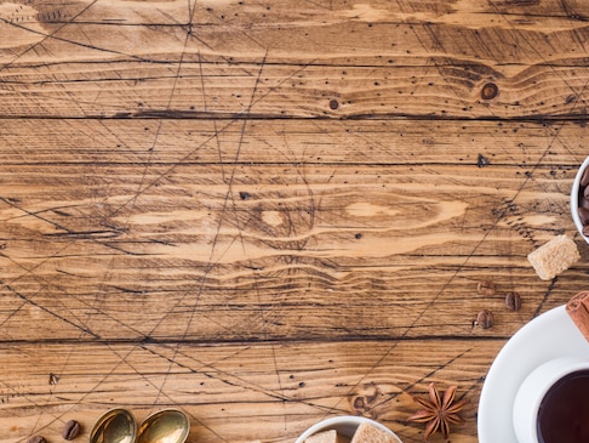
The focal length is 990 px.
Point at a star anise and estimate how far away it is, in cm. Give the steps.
Position in the image: (438, 410)
Endpoints: (424, 422), (456, 392)
Apparent span = sqrt((456 - 424)^2 + (422 - 392)^2) = 44 px
True span ≈ 2.6 cm
Distance from the camera = focal length * true span / apparent span = 990 * 2.6 / 44 = 58.5 cm
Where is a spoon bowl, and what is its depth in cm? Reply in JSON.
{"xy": [161, 435], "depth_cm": 58.3}
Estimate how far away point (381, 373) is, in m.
0.591
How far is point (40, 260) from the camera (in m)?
0.593
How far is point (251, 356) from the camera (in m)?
0.590
